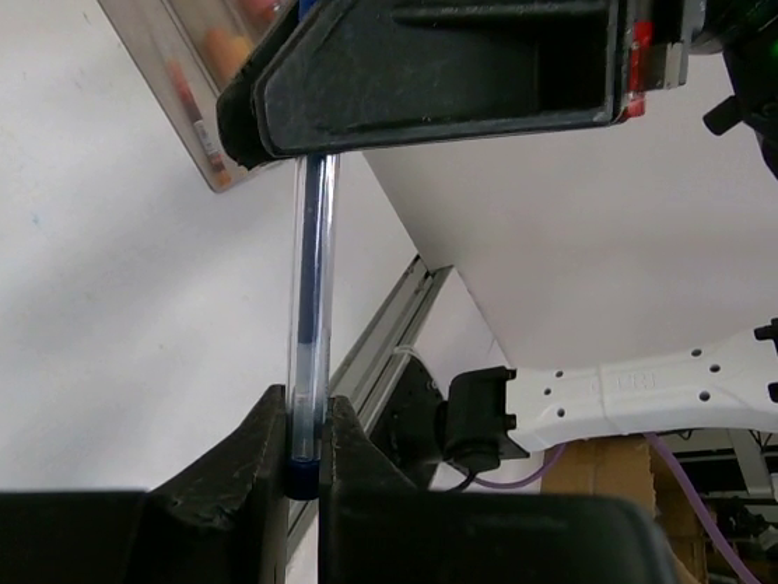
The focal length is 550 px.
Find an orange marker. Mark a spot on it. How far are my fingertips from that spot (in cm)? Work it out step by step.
Where the fingertips would meet: at (307, 402), depth ≈ 14.9 cm
Orange marker: at (177, 73), depth ≈ 48.2 cm
Forward = object depth - fingertip depth = 48.2 - 14.9 = 33.3 cm
Right of the fingertips ≈ -12.9 cm
Down from the fingertips ≈ -25.3 cm
Straight-line distance = √(forward² + right² + down²) = √(33.3² + (-12.9)² + (-25.3)²) = 43.8 cm
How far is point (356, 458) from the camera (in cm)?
9.5
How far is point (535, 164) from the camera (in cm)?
65.2
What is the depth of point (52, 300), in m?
0.358
